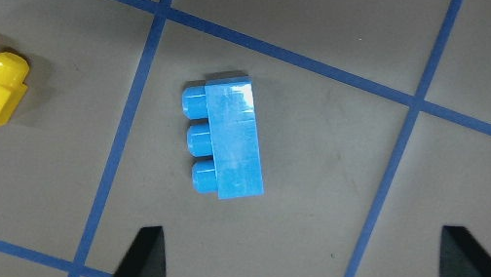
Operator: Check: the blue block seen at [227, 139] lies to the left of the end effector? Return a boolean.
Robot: True
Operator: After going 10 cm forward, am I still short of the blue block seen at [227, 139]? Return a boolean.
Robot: True
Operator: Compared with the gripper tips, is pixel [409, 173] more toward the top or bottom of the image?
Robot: Top
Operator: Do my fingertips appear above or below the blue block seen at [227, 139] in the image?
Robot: Below
